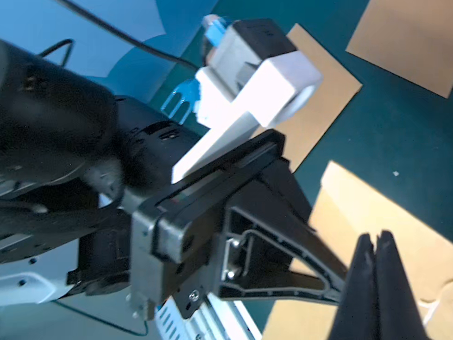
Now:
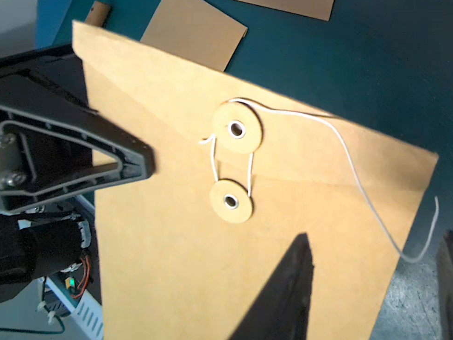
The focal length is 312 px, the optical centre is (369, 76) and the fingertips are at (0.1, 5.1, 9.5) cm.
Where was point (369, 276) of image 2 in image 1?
out of view
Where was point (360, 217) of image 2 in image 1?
out of view
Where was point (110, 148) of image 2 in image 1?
[323, 271]
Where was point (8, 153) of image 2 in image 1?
[236, 251]
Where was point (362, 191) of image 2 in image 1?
out of view
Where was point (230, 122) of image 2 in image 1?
out of view
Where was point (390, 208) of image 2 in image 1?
out of view
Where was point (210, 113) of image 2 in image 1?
[436, 281]
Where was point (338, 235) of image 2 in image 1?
out of view
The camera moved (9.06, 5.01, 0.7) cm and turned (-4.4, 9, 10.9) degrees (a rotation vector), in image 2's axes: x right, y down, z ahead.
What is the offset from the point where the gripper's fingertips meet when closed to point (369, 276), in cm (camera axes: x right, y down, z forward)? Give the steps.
Same point in image 1: out of view, so can't triangulate
Depth ≈ 14.5 cm
Right of the camera ≈ 0.0 cm
Down from the camera ≈ 8.7 cm
Offset = (right, down, depth) − fingertips = (0.0, 8.7, 14.5) − (0.1, 5.1, 9.5) = (-0.1, 3.6, 5.0) cm
Is that point where the fingertips would close? no
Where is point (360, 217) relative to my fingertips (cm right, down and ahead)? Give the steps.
Same point in image 1: out of view, so can't triangulate
Depth ≈ 13.7 cm
Right of the camera ≈ -0.4 cm
Down from the camera ≈ 5.8 cm
Offset = (right, down, depth) − fingertips = (-0.4, 5.8, 13.7) − (0.1, 5.1, 9.5) = (-0.5, 0.7, 4.2) cm
Is that point where the fingertips would close? no
